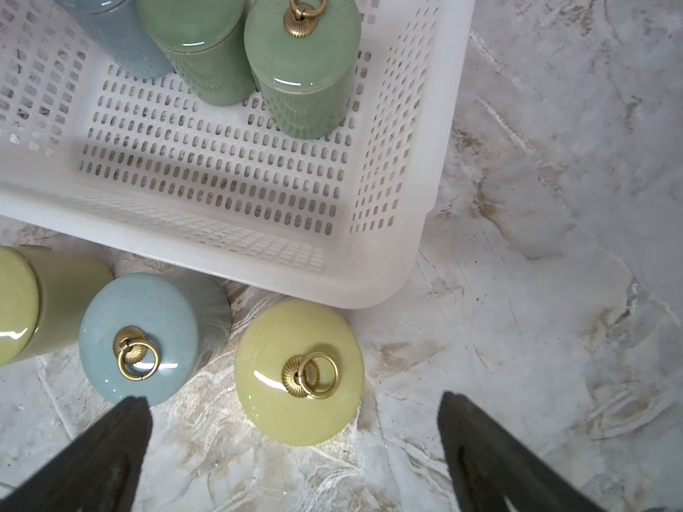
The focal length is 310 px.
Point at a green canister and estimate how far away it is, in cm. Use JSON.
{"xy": [191, 0], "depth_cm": 20.5}
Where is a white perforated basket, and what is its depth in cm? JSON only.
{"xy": [29, 131], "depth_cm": 26.4}
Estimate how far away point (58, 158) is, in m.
0.29
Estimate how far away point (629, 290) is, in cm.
25.8
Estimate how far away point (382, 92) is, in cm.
27.0
